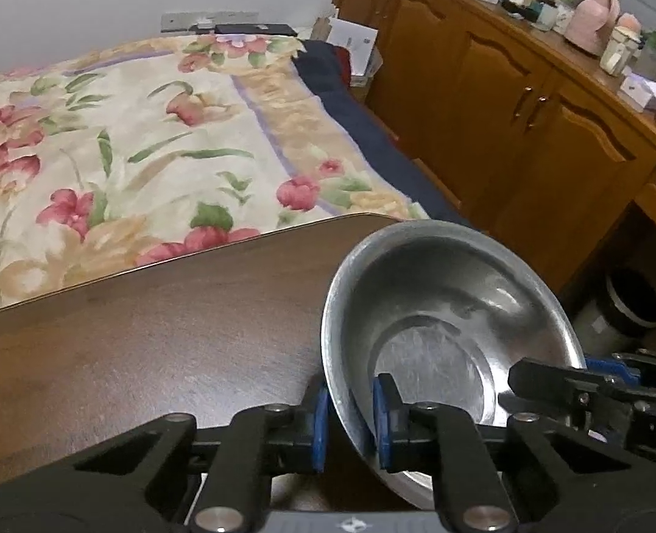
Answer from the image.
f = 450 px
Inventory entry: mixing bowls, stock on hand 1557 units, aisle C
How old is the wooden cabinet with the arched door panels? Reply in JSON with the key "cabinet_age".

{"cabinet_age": "cannot be determined from the photo"}

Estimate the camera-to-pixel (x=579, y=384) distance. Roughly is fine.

about 17 centimeters

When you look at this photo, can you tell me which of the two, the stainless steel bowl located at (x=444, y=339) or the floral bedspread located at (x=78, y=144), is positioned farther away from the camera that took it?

the floral bedspread

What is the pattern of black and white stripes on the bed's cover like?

The bed's cover isn't striped in black and white; it has a floral pattern with pink flowers and green leaves on a cream background.

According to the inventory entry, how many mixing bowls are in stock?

The entry lists 1557 units of mixing bowls in stock.

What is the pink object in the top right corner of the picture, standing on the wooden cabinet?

It is a rounded pink item that looks like a kettle or jug.

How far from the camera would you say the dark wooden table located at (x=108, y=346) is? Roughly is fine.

about 19 centimeters

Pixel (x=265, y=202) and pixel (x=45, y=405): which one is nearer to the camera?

pixel (x=45, y=405)

